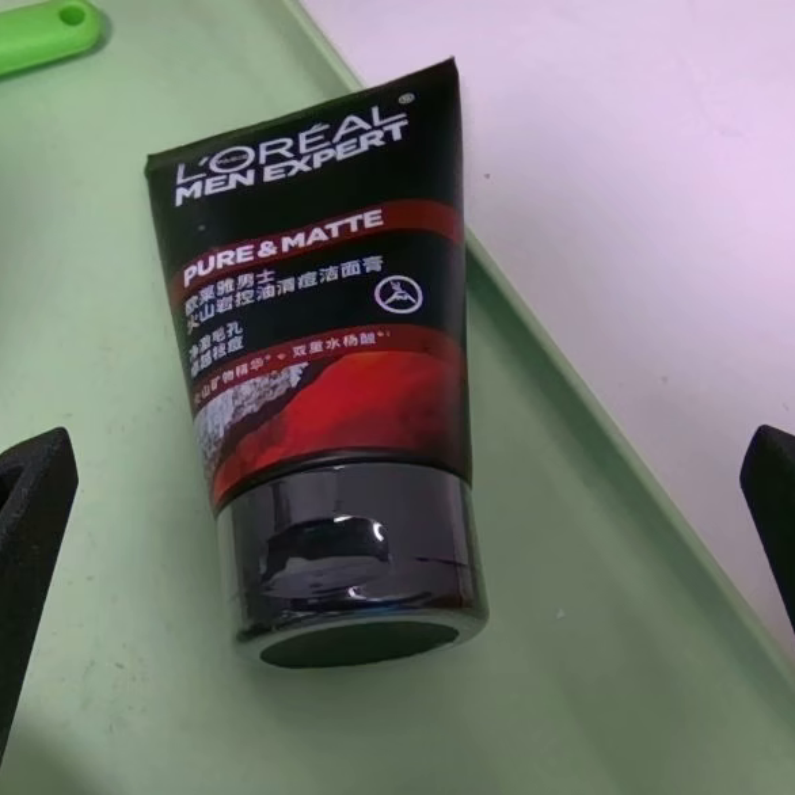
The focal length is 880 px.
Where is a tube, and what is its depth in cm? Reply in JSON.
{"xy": [323, 353], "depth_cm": 15.9}
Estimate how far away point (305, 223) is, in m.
0.181
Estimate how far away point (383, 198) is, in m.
0.177
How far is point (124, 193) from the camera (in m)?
0.215
